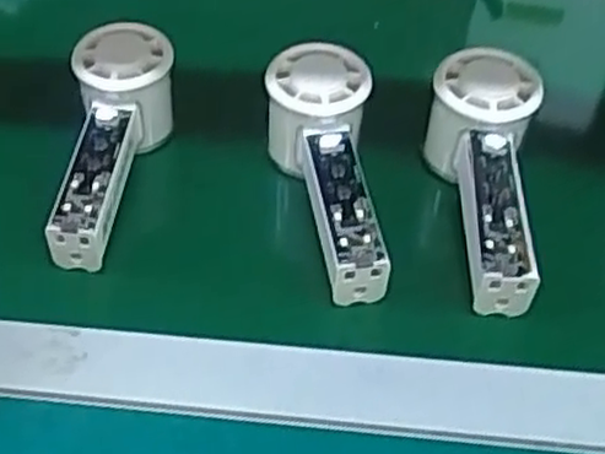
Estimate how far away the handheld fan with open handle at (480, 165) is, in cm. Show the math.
Opposite edges: (485, 47), (480, 316)
Actual span ≈ 14.1 cm
Span in the image = √((485 − 480)² + (316 − 47)²) = 269 px
Focal length ≈ 890 px
Distance = focal length × actual span ÷ span in the image = 890 × 14.1 ÷ 269 = 46.7 cm
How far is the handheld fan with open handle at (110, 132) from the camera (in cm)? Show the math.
Opposite edges: (132, 21), (94, 271)
Actual span ≈ 14.3 cm
Span in the image = √((132 − 94)² + (271 − 21)²) = 253 px
Distance = focal length × actual span ÷ span in the image = 890 × 14.3 ÷ 253 = 50.3 cm
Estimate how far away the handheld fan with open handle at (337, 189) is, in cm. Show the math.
Opposite edges: (313, 41), (338, 306)
Actual span ≈ 14.2 cm
Span in the image = √((338 − 313)² + (306 − 41)²) = 266 px
Distance = focal length × actual span ÷ span in the image = 890 × 14.2 ÷ 266 = 47.5 cm
